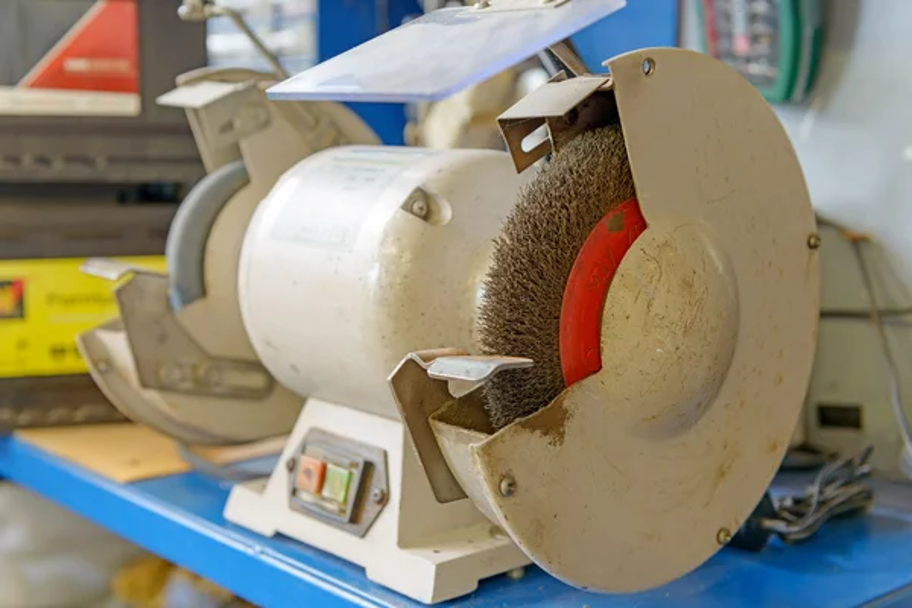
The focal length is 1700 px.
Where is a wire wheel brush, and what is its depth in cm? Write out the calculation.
Pixel: (546, 265)
Opposite edges: (494, 426), (592, 131)
Apparent size = √((592 − 494)² + (426 − 131)²) = 311 px
Real size ≈ 13.8 cm
Depth = focal length × real size / apparent size = 1700 × 13.8 / 311 = 75.4 cm
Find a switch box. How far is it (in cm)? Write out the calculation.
Pixel: (338, 481)
Opposite edges: (298, 449), (379, 513)
Apparent size = √((379 − 298)² + (513 − 449)²) = 103 px
Real size ≈ 5.4 cm
Depth = focal length × real size / apparent size = 1700 × 5.4 / 103 = 89.1 cm
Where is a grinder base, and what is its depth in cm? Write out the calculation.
Pixel: (402, 519)
Opposite edges: (280, 461), (523, 564)
Apparent size = √((523 − 280)² + (564 − 461)²) = 264 px
Real size ≈ 13.6 cm
Depth = focal length × real size / apparent size = 1700 × 13.6 / 264 = 87.6 cm
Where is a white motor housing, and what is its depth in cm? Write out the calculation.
Pixel: (370, 265)
Opposite edges: (263, 362), (503, 152)
Apparent size = √((503 − 263)² + (362 − 152)²) = 319 px
Real size ≈ 16.1 cm
Depth = focal length × real size / apparent size = 1700 × 16.1 / 319 = 85.8 cm
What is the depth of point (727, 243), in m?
0.806
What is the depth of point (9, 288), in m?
1.191
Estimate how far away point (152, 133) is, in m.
1.227
